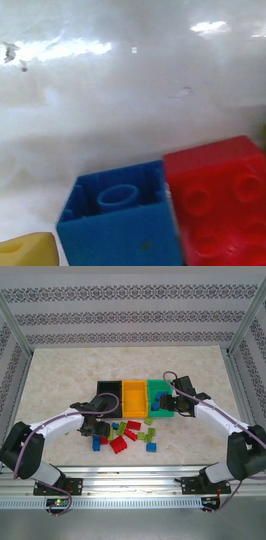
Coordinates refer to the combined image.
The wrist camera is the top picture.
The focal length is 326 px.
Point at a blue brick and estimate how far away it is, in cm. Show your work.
Pixel: (129, 254)
Opposite edges: (67, 259), (176, 235)
Apparent size = √((176 − 67)² + (259 − 235)²) = 112 px
True size ≈ 3.2 cm
Distance = focal length × true size / apparent size = 326 × 3.2 / 112 = 9.3 cm
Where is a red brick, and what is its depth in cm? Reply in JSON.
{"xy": [228, 221], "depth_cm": 10.6}
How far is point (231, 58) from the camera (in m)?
0.109
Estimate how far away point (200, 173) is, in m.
0.100
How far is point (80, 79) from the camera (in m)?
0.108
